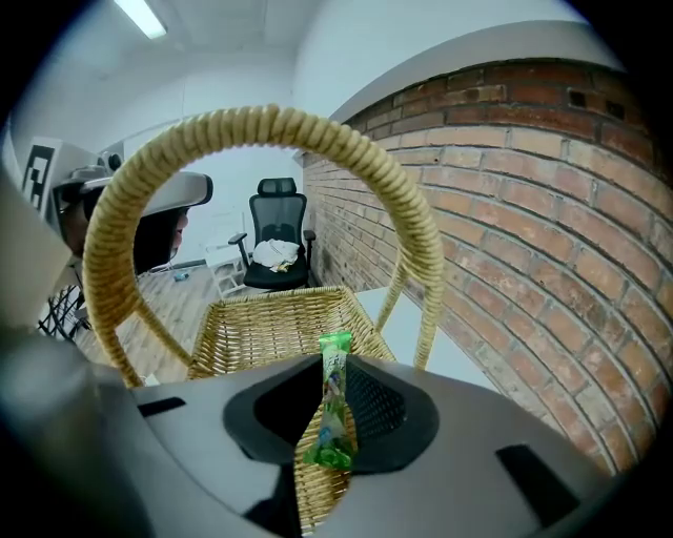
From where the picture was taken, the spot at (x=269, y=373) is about 0.07 metres away.
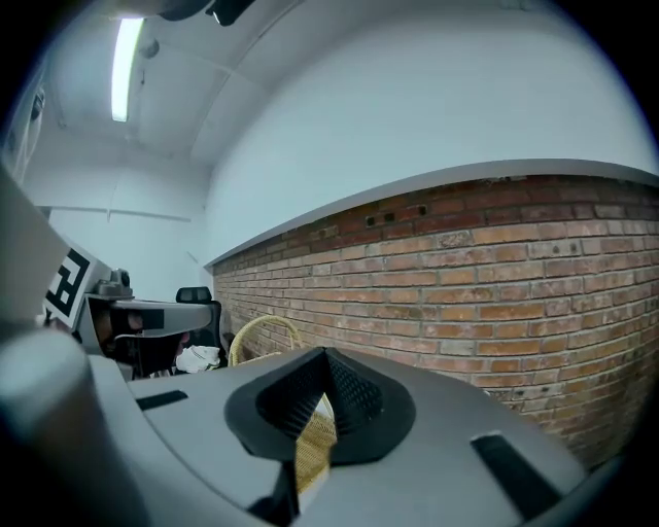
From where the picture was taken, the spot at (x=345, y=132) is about 0.48 metres away.
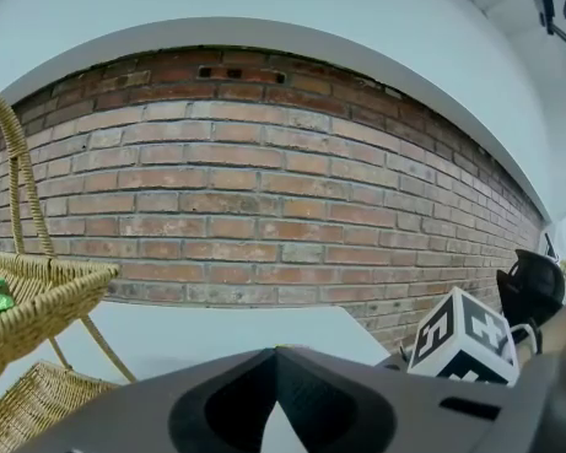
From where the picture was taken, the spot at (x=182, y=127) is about 0.41 metres away.
